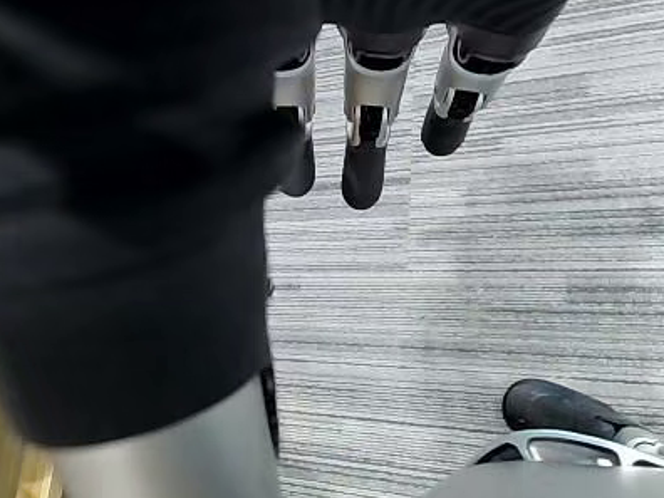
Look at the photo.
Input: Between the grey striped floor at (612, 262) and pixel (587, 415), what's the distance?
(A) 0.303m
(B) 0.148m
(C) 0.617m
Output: (B)
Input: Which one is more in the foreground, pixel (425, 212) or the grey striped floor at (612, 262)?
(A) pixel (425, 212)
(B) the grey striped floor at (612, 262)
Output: (B)
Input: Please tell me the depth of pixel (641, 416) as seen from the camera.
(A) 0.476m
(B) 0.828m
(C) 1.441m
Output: (A)
